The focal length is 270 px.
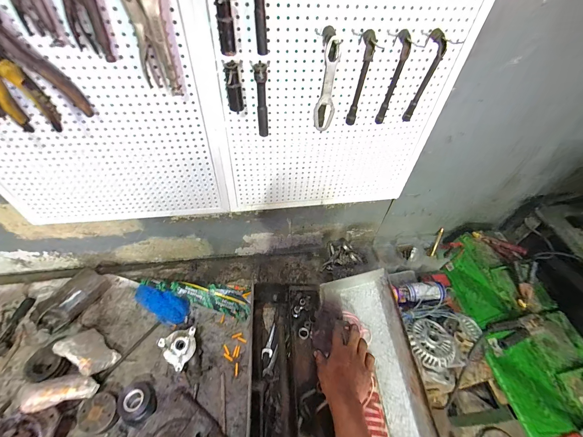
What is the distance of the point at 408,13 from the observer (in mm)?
461

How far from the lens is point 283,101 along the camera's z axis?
54.1 centimetres

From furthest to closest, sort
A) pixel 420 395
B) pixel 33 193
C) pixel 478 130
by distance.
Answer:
1. pixel 478 130
2. pixel 33 193
3. pixel 420 395

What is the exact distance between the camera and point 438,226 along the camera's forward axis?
3.430ft

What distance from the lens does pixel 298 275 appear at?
944 millimetres

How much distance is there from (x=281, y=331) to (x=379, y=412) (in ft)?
0.95

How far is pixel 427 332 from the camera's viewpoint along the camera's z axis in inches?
30.83

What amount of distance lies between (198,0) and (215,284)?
0.72m

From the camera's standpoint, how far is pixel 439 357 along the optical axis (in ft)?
2.42

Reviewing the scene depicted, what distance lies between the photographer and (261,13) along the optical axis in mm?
401

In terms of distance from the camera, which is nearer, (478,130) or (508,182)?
(478,130)

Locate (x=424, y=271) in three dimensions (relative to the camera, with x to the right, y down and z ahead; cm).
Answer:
(50.8, 20.2, 104.1)

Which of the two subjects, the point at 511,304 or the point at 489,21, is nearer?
the point at 489,21

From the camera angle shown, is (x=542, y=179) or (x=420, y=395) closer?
(x=420, y=395)

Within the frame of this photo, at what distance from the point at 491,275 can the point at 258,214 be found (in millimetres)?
813

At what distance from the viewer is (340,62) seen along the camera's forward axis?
1.650 ft

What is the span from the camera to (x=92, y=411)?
0.64 meters

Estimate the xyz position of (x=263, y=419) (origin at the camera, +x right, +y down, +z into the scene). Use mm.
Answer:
(-66, 476, 646)

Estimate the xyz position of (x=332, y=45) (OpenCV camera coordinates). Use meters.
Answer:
(0.063, -0.271, 0.427)

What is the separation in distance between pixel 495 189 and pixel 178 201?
100.2 centimetres

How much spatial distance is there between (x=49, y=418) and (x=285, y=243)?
741 mm

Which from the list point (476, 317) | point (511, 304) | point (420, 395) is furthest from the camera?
point (476, 317)

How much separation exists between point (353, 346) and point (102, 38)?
26.84 inches
